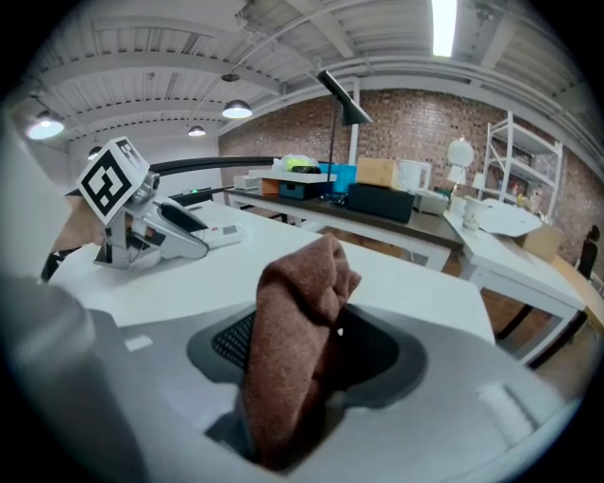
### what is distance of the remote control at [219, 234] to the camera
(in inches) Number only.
8.3

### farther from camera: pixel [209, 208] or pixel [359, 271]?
pixel [209, 208]

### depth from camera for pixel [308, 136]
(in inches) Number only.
105.6

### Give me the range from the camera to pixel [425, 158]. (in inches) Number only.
63.3

